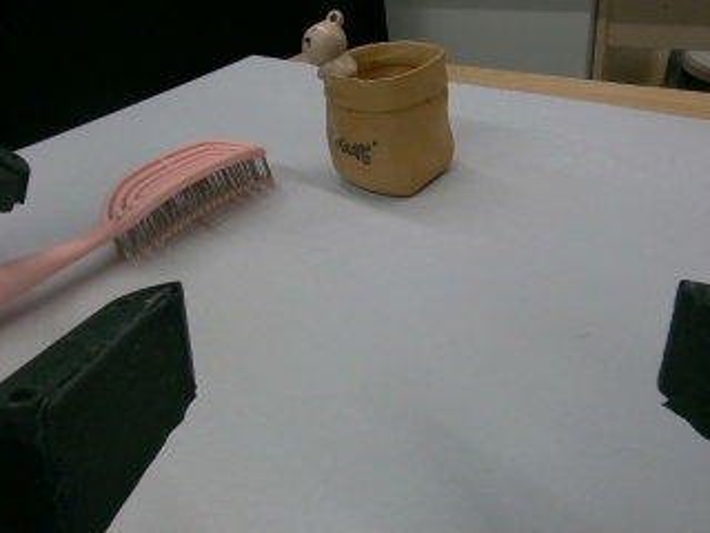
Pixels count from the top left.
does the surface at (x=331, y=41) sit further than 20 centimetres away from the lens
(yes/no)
yes
